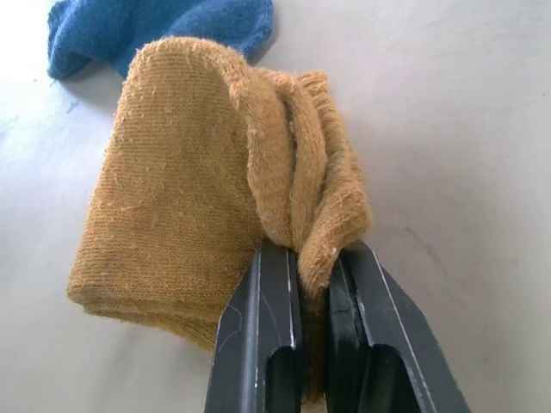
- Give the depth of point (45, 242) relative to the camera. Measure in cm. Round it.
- 14 cm
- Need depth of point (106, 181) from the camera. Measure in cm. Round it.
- 10 cm
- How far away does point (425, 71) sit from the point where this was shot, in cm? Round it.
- 12 cm
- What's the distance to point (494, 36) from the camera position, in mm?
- 120 mm
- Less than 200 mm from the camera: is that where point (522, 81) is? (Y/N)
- Y
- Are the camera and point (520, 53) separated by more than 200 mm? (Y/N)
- N
